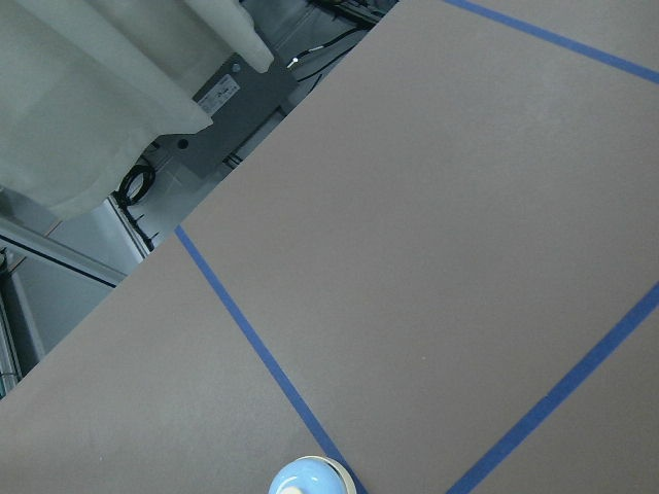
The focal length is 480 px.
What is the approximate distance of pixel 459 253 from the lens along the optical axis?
0.40m

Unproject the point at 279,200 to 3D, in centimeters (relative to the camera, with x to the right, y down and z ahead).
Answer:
(-5.3, -5.2, 51.0)

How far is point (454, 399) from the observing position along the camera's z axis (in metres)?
0.35

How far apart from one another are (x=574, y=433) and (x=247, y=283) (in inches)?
12.15

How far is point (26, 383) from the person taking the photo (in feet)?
1.84

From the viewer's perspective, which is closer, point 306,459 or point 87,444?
point 306,459

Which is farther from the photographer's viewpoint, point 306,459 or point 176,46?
point 176,46

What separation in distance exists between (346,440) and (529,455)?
0.13 meters

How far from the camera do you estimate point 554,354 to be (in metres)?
0.34

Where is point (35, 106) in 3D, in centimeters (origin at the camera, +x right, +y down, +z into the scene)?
(-56.4, -27.4, 91.4)

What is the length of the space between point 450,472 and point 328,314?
0.16m

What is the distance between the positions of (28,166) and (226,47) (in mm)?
490

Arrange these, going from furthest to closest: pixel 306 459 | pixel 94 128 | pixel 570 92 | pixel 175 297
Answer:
pixel 94 128, pixel 175 297, pixel 570 92, pixel 306 459

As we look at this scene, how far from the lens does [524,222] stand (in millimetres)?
385

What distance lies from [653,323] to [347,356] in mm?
222

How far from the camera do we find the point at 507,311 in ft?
1.19

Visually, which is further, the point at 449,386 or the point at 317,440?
the point at 317,440

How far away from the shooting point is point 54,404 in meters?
0.53

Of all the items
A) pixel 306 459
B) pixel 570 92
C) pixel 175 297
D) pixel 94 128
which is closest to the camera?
pixel 306 459

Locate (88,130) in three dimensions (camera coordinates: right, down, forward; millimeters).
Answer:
(-505, -249, 998)

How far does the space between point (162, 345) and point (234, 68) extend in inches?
42.64

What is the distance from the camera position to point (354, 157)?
1.606 ft

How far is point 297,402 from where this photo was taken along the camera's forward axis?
40.5 centimetres
